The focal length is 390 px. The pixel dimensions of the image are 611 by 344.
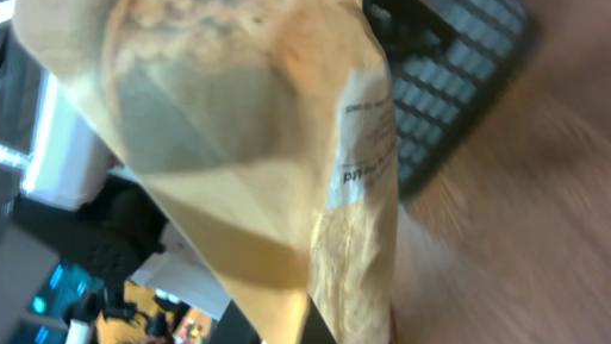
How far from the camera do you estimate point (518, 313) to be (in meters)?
0.38

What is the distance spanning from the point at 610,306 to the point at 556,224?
0.08m

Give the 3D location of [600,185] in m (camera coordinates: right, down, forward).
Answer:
(0.261, 0.011, 0.356)

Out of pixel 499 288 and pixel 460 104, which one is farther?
pixel 460 104

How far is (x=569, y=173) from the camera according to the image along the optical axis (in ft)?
1.27

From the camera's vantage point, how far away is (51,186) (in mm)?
337

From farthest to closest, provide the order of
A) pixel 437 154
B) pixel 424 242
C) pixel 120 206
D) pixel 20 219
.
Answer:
pixel 437 154, pixel 424 242, pixel 120 206, pixel 20 219

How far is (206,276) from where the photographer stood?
0.42 metres

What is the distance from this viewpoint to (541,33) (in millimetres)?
486

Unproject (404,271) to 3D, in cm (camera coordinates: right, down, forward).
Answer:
(13.8, 14.1, 55.7)

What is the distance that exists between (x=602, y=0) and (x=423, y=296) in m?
0.39

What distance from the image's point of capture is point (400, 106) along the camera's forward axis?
534mm

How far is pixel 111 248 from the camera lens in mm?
364

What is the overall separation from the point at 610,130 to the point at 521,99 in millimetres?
123

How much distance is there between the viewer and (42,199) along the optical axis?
0.34 m

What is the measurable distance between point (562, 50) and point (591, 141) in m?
0.13

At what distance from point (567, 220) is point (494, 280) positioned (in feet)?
0.31

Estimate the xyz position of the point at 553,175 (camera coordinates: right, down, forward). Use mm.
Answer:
(249, 3, 402)

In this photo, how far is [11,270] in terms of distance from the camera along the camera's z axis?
155.68 inches

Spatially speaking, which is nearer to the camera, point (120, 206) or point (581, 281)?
point (581, 281)

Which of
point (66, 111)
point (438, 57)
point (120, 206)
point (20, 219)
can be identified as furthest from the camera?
point (438, 57)

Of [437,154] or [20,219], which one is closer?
[20,219]

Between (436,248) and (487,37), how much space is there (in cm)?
27.8
